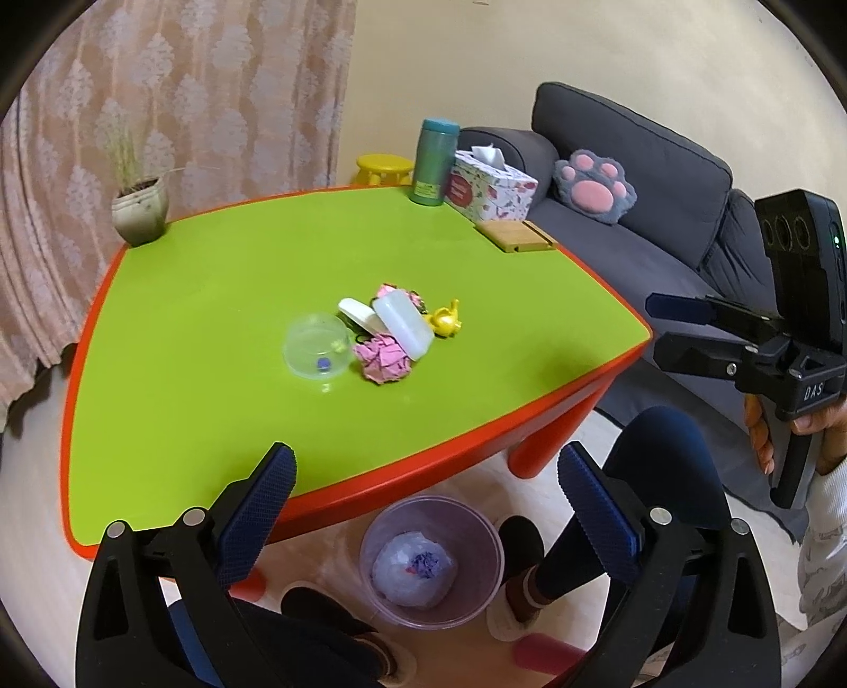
Depth-wise, of the translucent bin and the paw cushion, the nearer is the translucent bin.
Depth-wise, of the wooden stand and the green desk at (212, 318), the nearer is the green desk.
Depth-wise, of the tissue box and the flat white plastic case, the nearer is the flat white plastic case.
Depth-wise, of the teal bottle and the crumpled pink paper ball, the nearer is the crumpled pink paper ball.
The camera is separated from the grey sofa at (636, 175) by 78.5 cm.
Measured across, the crumpled pink paper ball comes to 3.5 cm.
